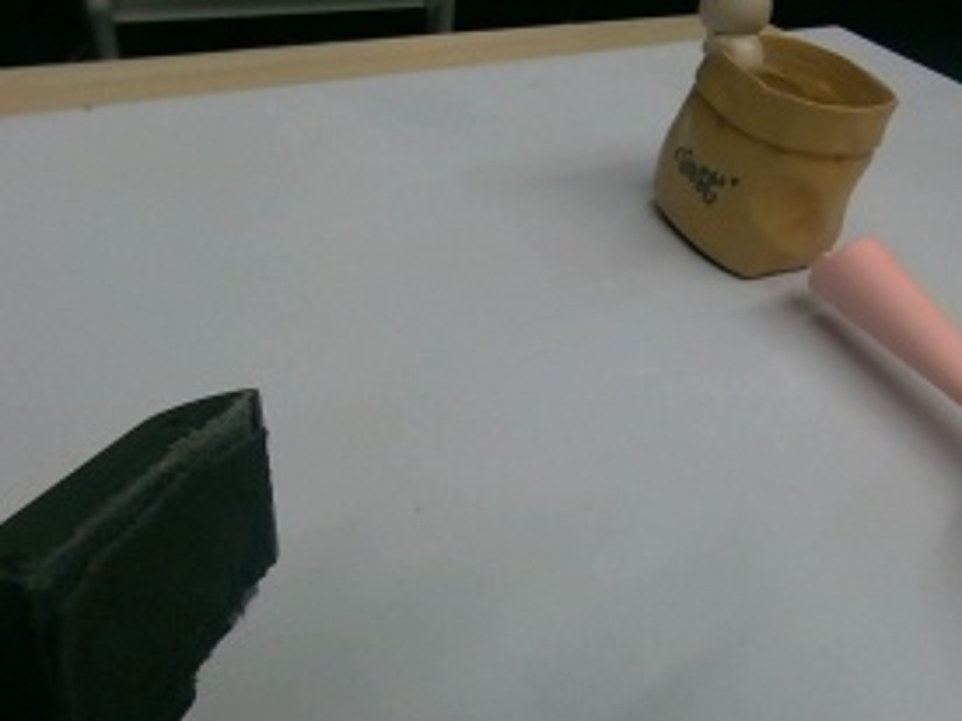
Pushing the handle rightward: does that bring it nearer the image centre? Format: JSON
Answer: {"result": "no"}
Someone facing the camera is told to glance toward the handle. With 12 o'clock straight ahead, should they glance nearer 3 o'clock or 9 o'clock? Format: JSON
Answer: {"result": "9 o'clock"}
